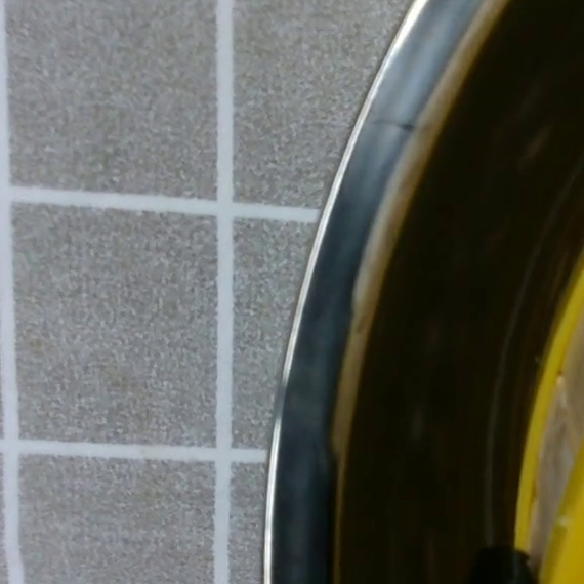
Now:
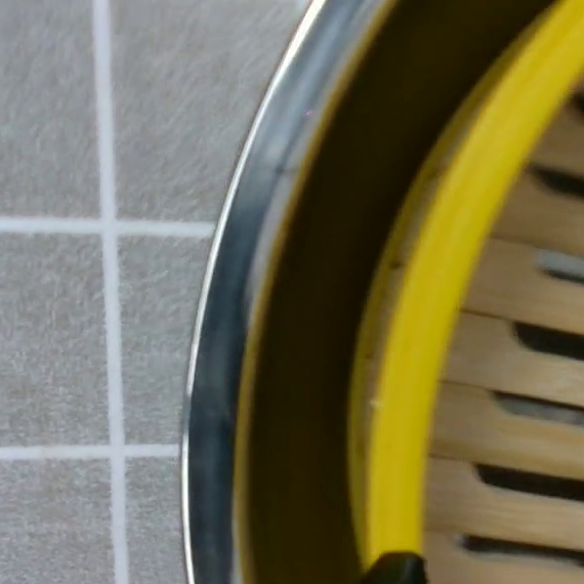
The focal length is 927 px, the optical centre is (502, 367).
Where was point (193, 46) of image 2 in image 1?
[325, 8]
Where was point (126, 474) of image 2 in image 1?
[231, 481]
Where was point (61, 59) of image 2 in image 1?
[182, 20]
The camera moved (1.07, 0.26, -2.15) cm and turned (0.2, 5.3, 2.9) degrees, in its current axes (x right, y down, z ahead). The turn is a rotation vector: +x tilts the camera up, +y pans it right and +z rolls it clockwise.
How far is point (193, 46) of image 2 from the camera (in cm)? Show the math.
Match in image 1: (325, 8)
Lens distortion: small
With the camera's turn undone = (325, 8) rotated by (-0.2, -5.3, -2.9) degrees = (216, 15)
Disparity in y = 15 - 46 = -31 px
Pixels from centre = 15 - 367 = -352 px
Depth = (focal length * move down - pixels from centre * move ahead) / disparity = (927 * 0.26 - (-352) * (-2.15)) / (-31) = (241.02 - 756.8) / (-31) = -515.78 / (-31) = 16.6 cm
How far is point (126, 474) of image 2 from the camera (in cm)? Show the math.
Match in image 1: (231, 481)
Lens distortion: small
With the camera's turn undone = (231, 481) rotated by (-0.2, -5.3, -2.9) degrees = (141, 504)
Disparity in y = 504 - 474 = 30 px
Pixels from centre = 504 - 367 = 137 px
Depth = (focal length * move down - pixels from centre * move ahead) / disparity = (927 * 0.26 - 137 * (-2.15)) / 30 = (241.02 - (-294.55)) / 30 = 535.57 / 30 = 17.9 cm
